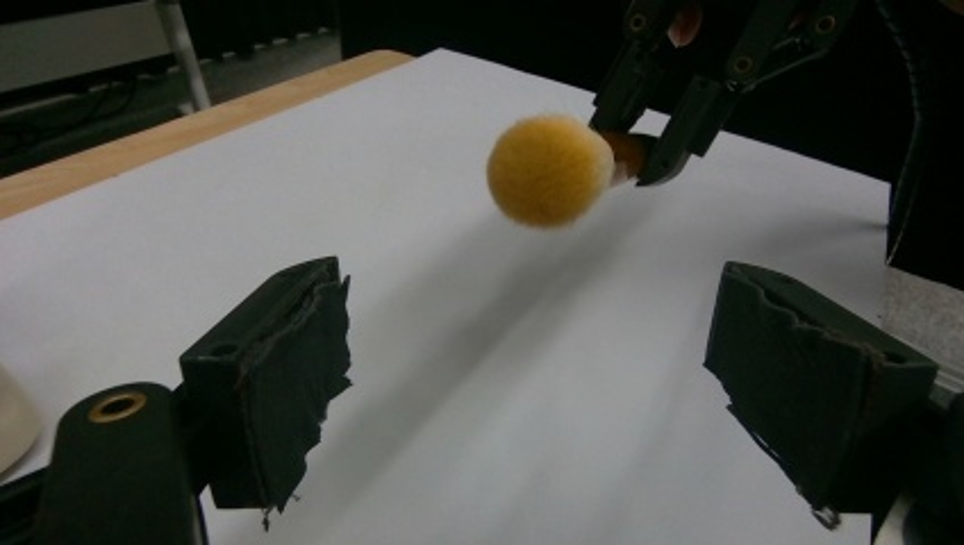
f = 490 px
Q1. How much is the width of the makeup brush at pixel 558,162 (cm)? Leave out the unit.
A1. 2.9

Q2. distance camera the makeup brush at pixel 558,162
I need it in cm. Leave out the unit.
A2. 10.8

